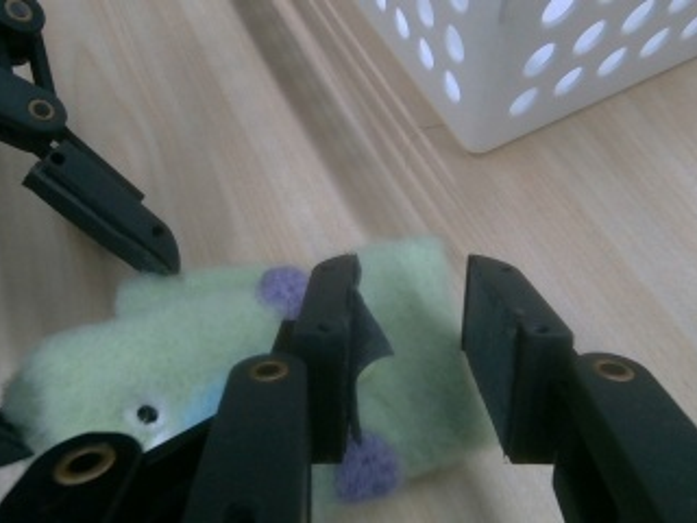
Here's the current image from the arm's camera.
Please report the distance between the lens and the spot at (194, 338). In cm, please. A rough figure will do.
11
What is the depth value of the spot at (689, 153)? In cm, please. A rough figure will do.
14
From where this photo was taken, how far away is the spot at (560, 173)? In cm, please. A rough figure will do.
14
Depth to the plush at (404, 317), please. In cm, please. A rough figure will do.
11
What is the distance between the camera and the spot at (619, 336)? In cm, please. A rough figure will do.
12
